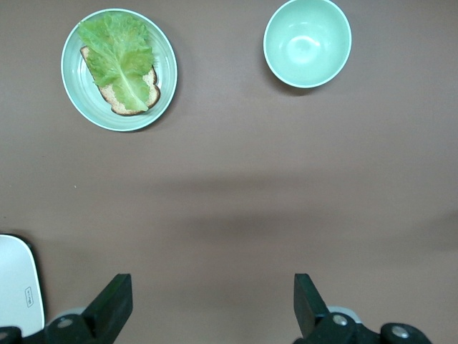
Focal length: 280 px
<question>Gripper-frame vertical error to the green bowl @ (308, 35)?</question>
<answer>269 mm up</answer>
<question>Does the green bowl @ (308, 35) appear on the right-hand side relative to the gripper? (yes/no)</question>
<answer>Yes</answer>
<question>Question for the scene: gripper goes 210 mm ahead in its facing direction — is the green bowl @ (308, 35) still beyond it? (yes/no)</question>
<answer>Yes</answer>
